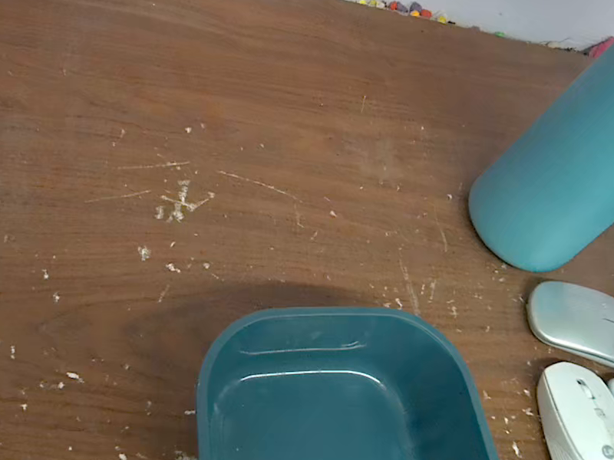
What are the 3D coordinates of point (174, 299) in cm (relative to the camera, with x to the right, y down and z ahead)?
(-9.0, 4.5, 33.9)

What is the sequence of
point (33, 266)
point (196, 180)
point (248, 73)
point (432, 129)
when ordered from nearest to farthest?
point (33, 266) → point (196, 180) → point (248, 73) → point (432, 129)

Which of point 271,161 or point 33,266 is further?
point 271,161

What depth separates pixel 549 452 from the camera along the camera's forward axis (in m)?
0.371

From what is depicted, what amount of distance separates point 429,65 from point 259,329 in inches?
14.77

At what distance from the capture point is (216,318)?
34.2cm

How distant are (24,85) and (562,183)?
1.317ft

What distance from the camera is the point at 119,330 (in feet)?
1.036

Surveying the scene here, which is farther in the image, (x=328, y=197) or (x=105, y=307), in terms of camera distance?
(x=328, y=197)

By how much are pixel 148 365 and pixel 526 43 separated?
55.4 cm

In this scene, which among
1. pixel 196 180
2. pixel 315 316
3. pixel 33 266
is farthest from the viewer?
pixel 196 180

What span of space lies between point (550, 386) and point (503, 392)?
32 millimetres

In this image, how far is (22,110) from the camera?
38.0 cm

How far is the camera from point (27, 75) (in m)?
0.399

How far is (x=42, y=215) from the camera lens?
1.119 ft

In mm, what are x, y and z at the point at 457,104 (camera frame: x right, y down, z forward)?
(144, -111, 547)

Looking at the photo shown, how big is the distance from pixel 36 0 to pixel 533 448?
1.689ft

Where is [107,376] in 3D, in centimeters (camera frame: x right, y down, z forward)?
(-12.3, 8.5, 29.8)

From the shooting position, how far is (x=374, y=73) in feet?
1.746

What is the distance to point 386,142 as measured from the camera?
0.486 m

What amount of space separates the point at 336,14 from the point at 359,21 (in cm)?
2.5

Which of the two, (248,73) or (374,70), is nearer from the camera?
(248,73)

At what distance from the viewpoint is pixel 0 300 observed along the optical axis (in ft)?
0.990
